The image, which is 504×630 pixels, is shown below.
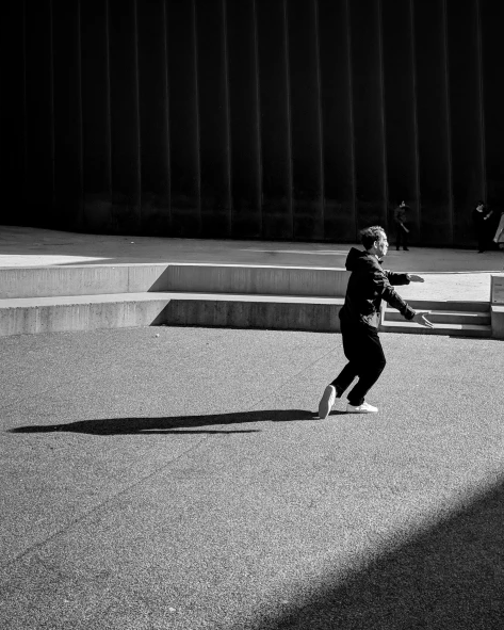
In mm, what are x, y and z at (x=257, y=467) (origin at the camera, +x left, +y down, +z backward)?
(-40, 1151, -7508)

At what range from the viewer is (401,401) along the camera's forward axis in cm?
971

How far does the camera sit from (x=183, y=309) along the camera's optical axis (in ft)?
49.6

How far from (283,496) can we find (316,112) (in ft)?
73.5

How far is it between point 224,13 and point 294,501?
24156 millimetres

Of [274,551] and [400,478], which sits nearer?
[274,551]

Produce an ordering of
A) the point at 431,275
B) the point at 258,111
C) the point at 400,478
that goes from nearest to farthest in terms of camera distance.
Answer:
the point at 400,478 → the point at 431,275 → the point at 258,111

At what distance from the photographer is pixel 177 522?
6282mm

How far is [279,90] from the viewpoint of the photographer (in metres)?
28.4

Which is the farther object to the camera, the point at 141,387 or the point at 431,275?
the point at 431,275

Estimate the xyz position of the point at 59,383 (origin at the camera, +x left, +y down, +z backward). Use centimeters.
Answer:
(206, 73, -1063)

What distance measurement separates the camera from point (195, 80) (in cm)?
2926

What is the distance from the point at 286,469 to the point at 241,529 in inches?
52.5

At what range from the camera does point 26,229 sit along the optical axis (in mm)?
31011

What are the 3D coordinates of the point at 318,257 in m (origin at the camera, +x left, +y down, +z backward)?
(-1.59, -1.39, -23.90)

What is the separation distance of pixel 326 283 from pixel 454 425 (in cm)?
744

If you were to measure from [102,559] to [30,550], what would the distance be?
47 centimetres

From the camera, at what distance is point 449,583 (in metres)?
5.31

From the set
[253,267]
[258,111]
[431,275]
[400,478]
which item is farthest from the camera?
[258,111]

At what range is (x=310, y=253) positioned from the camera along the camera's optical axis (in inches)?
987

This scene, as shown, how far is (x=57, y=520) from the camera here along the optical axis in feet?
20.7

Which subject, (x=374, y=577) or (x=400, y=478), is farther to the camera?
(x=400, y=478)

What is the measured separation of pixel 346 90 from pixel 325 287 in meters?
13.1
